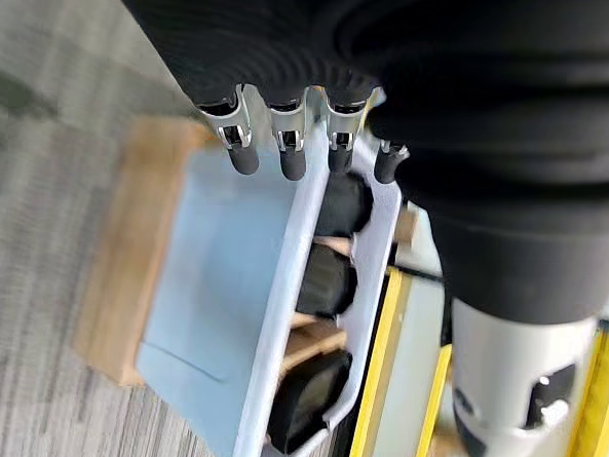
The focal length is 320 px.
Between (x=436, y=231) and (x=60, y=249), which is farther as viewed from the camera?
(x=60, y=249)

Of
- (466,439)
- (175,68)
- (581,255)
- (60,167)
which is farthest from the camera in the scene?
(60,167)

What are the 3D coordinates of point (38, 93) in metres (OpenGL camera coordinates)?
(-0.394, 0.199, -0.493)

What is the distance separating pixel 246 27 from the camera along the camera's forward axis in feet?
0.233

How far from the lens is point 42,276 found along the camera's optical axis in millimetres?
526

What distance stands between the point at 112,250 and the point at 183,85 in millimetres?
534

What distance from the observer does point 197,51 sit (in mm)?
83

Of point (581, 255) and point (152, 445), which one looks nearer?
point (581, 255)

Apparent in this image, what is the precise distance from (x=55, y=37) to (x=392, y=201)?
2.022 ft

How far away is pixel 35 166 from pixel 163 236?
0.230 meters

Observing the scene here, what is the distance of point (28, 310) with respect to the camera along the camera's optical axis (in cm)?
51.8

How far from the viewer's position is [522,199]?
0.161 ft

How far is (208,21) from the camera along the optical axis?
0.235 feet

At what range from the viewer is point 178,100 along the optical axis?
26.01 inches

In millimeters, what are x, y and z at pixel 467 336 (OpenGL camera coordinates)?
(33, -22, -65)

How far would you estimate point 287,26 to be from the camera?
6.9 cm

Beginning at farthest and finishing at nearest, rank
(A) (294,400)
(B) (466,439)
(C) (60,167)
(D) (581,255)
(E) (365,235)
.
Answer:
(E) (365,235) > (C) (60,167) > (A) (294,400) > (B) (466,439) > (D) (581,255)

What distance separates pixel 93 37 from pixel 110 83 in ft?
0.224

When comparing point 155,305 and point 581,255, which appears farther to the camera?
point 155,305

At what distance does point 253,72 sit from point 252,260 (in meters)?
0.271

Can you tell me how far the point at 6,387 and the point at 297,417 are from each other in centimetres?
46.5

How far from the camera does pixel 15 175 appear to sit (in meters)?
0.485

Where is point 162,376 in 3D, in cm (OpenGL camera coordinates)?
(-19.1, -20.0, -43.3)
